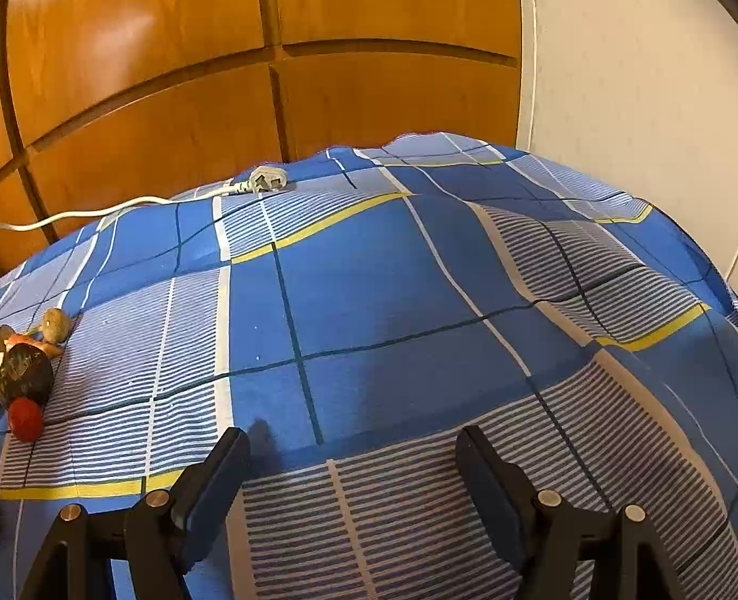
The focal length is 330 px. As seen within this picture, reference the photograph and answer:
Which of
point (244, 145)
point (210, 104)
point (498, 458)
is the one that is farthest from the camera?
point (244, 145)

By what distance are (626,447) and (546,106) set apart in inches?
21.02

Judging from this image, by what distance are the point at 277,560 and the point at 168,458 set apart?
6.3cm

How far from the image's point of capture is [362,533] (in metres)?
0.087

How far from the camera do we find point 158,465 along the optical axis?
0.103m

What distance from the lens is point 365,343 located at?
0.155m

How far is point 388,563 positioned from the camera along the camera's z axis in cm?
7.8

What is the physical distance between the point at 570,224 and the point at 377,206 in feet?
0.599

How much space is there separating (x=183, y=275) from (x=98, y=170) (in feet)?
0.977

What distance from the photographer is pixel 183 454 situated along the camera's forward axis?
0.356ft

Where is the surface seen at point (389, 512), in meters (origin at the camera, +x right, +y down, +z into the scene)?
(0.007, 0.069, 0.093)

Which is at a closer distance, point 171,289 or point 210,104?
point 171,289

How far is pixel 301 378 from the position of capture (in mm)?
140

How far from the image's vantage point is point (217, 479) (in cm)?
7.5

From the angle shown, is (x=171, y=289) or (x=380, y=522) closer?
(x=380, y=522)

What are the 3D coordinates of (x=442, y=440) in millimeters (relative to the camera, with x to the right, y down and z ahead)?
(28, 52, 114)

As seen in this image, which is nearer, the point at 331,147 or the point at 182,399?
the point at 182,399

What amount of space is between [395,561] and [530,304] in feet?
0.488

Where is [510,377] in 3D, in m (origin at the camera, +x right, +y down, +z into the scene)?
(0.064, 0.033, 0.136)

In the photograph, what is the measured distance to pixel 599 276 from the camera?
0.172 m

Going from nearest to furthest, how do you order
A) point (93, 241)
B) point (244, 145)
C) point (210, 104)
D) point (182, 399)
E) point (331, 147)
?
point (182, 399) → point (93, 241) → point (210, 104) → point (244, 145) → point (331, 147)

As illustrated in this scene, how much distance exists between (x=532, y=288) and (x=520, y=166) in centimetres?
26.3

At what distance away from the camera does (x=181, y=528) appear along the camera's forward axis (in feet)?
0.176
